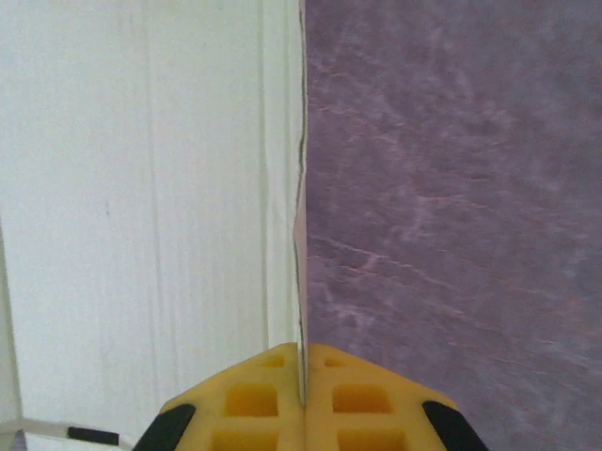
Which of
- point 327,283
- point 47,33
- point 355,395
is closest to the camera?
point 355,395

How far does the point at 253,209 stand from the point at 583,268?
25.6 cm

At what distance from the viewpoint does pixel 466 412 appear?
21.8 cm

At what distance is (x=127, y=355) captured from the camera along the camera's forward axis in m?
0.136

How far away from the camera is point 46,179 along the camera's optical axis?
12.6 cm

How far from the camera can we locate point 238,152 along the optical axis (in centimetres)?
14.6

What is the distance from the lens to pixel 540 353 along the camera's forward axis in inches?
9.69

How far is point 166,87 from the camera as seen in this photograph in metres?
0.138

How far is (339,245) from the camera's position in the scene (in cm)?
18.3

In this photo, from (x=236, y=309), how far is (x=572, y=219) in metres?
0.249

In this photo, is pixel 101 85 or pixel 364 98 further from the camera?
pixel 364 98

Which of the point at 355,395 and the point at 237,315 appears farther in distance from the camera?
the point at 237,315

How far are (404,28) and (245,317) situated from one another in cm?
17.2

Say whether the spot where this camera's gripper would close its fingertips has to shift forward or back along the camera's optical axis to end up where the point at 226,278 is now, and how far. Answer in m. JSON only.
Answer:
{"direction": "forward", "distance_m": 0.053}

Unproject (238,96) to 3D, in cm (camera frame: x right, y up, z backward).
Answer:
(-2.6, 5.0, -14.6)

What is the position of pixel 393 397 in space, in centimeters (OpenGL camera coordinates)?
(1.6, -3.2, -6.6)

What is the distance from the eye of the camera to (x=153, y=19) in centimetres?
13.7

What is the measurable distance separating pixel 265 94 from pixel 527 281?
8.17 inches

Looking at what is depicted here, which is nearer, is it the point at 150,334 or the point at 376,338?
the point at 150,334

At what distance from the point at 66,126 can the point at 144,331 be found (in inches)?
3.11

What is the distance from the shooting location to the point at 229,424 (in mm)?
59

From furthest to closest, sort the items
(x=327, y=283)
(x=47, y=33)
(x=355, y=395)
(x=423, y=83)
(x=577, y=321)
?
(x=577, y=321) → (x=423, y=83) → (x=327, y=283) → (x=47, y=33) → (x=355, y=395)

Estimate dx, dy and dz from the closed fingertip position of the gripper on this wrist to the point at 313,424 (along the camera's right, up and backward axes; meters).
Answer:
(0.001, 0.003, 0.035)

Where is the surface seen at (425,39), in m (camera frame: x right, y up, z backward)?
(0.068, 0.103, -0.205)

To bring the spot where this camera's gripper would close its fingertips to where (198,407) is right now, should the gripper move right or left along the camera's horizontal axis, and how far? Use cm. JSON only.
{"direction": "left", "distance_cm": 1.9}

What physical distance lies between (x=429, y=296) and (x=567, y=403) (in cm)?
15.4

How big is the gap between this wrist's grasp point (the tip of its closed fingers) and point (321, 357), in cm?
1.3
